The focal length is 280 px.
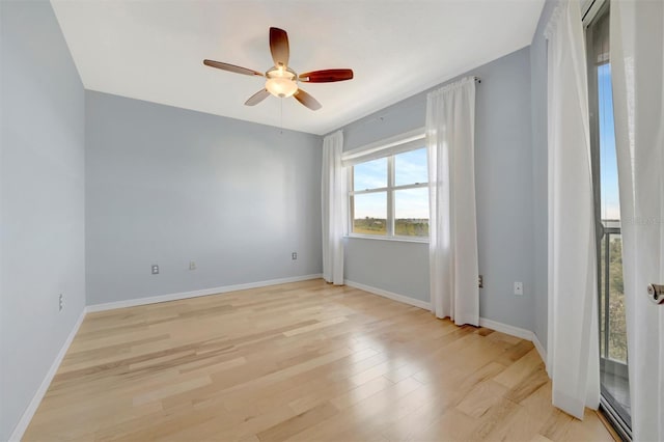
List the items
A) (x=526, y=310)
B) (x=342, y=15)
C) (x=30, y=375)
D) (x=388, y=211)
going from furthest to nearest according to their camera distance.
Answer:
(x=388, y=211) → (x=526, y=310) → (x=342, y=15) → (x=30, y=375)

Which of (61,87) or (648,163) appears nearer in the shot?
(648,163)

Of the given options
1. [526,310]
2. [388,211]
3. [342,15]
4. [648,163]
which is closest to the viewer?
[648,163]

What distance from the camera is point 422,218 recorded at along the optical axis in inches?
136

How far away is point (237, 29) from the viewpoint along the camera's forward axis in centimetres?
218

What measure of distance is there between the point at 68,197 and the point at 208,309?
1.78 m

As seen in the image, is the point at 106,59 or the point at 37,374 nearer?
the point at 37,374

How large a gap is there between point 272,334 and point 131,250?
7.54 ft

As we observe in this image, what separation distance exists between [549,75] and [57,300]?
3823 mm

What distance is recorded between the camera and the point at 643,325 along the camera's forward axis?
85cm

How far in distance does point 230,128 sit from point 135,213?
177cm

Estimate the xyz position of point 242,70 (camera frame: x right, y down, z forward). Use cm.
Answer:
(-71, -119, 219)

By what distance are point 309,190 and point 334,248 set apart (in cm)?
120

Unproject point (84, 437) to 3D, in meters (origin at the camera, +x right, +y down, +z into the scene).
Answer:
(-1.23, 1.07, 1.37)

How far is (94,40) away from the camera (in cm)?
234

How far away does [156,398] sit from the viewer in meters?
1.68

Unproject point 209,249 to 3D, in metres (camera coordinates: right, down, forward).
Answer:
(-1.80, 0.42, 4.05)

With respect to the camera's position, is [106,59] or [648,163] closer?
[648,163]

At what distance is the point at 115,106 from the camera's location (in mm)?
3418

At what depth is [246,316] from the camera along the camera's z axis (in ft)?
10.2

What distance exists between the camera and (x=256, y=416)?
1517 millimetres

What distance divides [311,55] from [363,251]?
2715 millimetres

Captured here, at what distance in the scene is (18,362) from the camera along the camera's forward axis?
1405 mm
